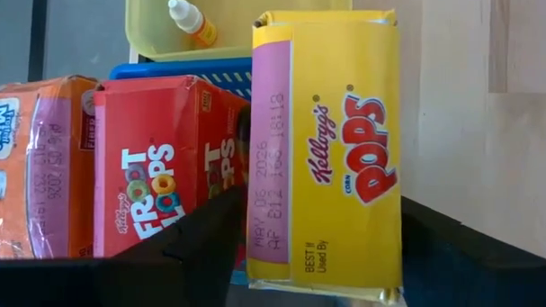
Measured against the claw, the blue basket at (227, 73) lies left.
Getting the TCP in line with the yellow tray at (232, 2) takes 5cm left and 9cm up.
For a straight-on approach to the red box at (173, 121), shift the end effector 4cm left and 3cm up.
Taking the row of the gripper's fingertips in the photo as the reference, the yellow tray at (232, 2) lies above it.
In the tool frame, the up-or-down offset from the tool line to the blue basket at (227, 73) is 4cm up.
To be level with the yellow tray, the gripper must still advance 16cm.
